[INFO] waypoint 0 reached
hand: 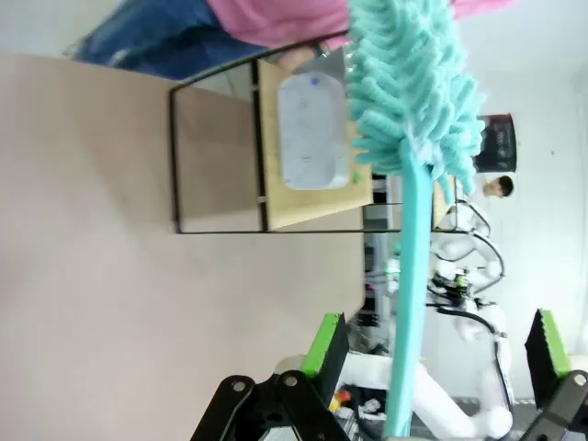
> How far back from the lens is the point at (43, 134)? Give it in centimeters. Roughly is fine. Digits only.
29
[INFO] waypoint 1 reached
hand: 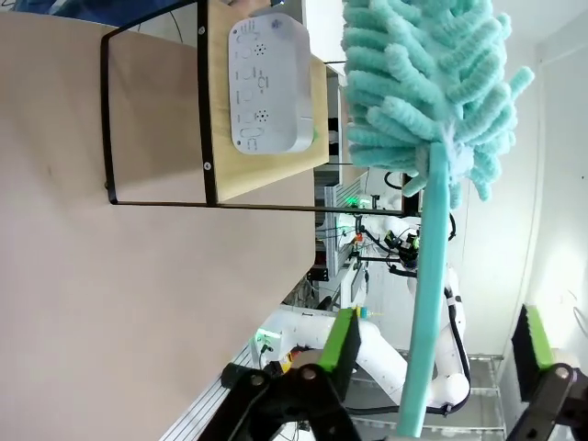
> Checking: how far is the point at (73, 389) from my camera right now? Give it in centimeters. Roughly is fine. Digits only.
33
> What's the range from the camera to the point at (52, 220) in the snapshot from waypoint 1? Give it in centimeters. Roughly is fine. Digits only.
32
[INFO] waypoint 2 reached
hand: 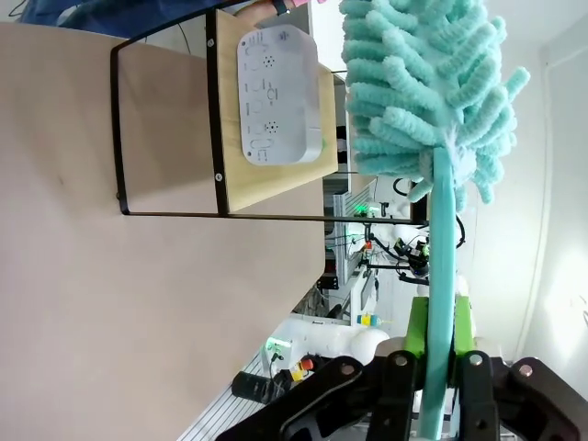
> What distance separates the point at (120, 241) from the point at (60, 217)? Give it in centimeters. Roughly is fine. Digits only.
14
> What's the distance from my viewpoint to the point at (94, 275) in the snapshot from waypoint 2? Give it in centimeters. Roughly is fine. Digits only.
39
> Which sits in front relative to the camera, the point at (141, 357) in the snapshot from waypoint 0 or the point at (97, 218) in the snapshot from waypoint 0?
point at (97, 218) in the snapshot from waypoint 0
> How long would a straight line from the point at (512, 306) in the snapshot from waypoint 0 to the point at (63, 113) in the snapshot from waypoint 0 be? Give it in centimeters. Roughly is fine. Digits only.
313
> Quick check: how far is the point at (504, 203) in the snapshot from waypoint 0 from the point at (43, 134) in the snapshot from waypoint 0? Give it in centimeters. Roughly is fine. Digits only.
291
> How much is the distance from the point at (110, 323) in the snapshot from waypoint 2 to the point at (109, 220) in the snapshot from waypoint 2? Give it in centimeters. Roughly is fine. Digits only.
15
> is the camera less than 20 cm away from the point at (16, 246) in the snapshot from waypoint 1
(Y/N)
N
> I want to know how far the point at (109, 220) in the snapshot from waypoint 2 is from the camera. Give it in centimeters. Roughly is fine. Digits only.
43
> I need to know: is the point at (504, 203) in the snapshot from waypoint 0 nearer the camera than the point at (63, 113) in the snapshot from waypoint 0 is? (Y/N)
N
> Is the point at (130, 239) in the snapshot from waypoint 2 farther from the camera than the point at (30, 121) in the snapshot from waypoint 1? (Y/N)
Y
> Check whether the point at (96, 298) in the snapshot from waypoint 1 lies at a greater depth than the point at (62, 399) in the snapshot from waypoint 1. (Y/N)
Y
